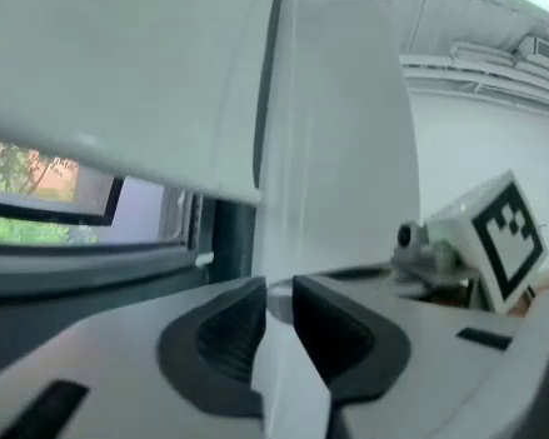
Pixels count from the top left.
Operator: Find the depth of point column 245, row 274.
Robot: 26.4 cm.
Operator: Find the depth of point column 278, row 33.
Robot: 27.5 cm.
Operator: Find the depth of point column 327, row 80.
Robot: 24.8 cm.
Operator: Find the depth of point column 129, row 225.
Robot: 32.9 cm.
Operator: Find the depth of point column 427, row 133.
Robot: 141.2 cm.
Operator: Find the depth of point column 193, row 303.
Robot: 8.1 cm.
